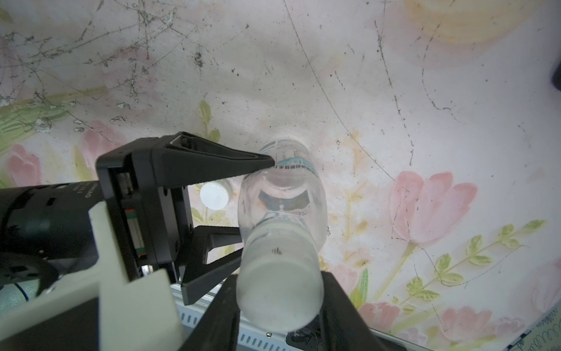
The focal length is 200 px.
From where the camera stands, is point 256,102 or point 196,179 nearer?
point 196,179

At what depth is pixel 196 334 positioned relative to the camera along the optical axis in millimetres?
61

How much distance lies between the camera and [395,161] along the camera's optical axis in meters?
0.239

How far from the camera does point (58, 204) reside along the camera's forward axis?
119 mm

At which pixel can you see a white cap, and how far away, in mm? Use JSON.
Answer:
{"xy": [279, 291], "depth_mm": 82}

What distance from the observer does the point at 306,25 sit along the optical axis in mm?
201

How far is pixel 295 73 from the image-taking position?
21.6 centimetres

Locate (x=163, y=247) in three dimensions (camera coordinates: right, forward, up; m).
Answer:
(-0.072, 0.124, -0.044)

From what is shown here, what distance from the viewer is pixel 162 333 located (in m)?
0.057

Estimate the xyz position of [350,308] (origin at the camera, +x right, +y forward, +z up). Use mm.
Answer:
(26, 69, -45)

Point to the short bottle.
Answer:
[282, 188]

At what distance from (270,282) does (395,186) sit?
22.8cm

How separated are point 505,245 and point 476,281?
0.207 ft

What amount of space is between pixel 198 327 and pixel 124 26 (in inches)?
11.09

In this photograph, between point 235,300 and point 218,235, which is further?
point 218,235

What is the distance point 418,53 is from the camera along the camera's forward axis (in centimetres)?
20.2

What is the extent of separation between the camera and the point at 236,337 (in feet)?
0.297

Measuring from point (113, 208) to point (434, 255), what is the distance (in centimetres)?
36.6
